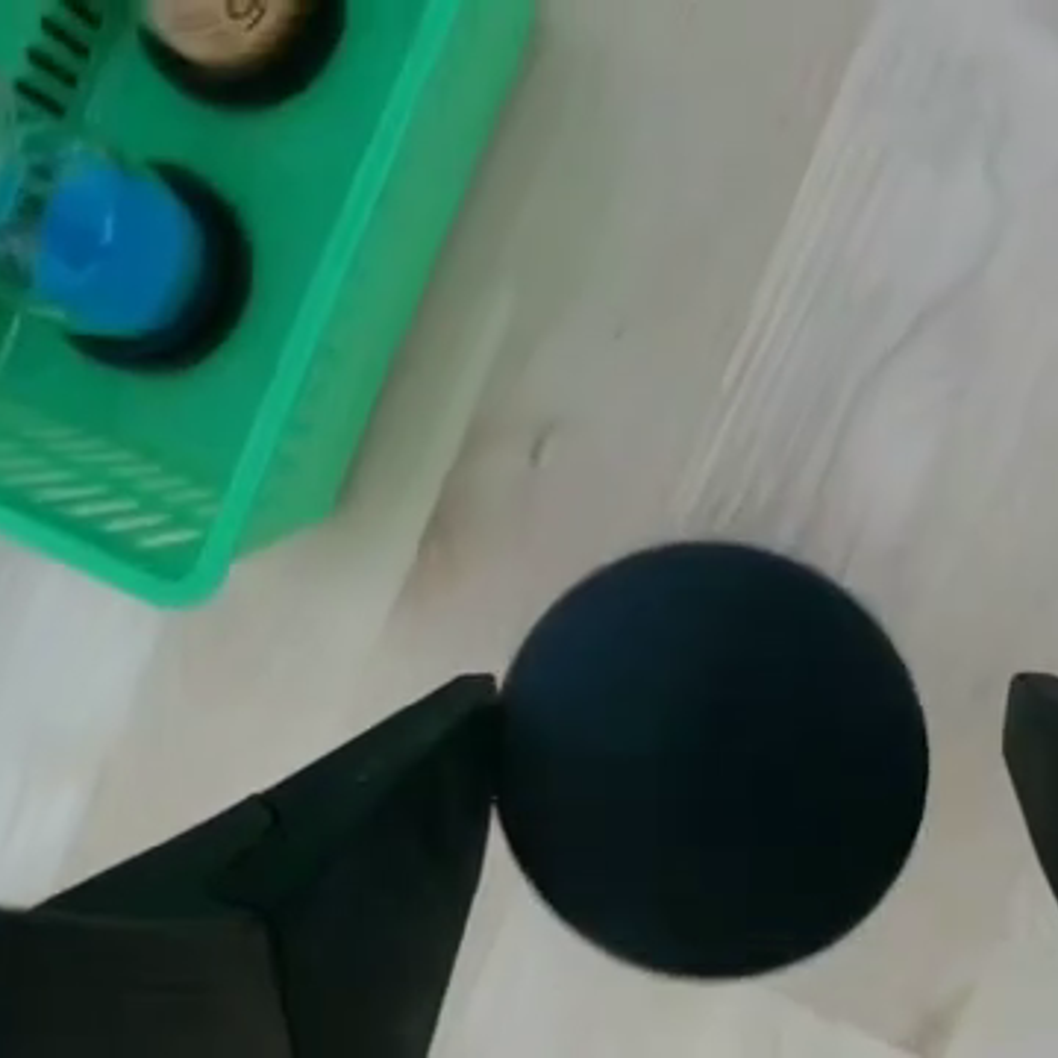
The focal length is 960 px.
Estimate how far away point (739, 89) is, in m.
0.197
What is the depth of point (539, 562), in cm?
19.8
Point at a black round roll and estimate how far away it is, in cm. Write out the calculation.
Position in the image: (715, 745)
Opposite edges: (702, 977), (725, 545)
Size in the image = sqrt((725 - 702)**2 + (977 - 545)**2) = 433 px
Actual size ~ 4.5 cm
Distance from the camera = focal length * actual size / size in the image = 960 * 4.5 / 433 = 10.0 cm
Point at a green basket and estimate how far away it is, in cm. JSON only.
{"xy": [139, 471], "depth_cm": 19.8}
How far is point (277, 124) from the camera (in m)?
0.205
